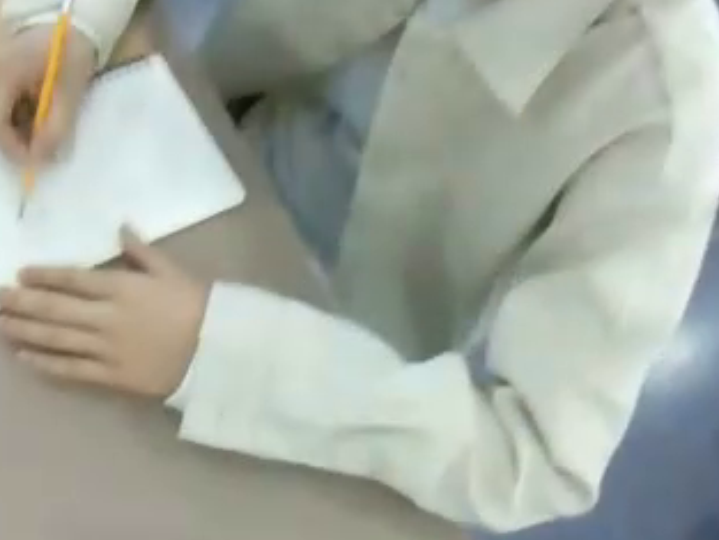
Where along the depth axis is point (207, 127), counting from the camera in centimetres? Digits only.
Answer: 61.9
Where along the depth axis is point (708, 405), counting from the camera in centimetres? Digits only.
Answer: 178.5
Where along the depth axis is point (387, 164), counting from the camera in centimetres? Digits only.
Answer: 62.7
Where along the depth axis is point (605, 309), counting from the camera in centimetres? Digits only.
Answer: 50.0
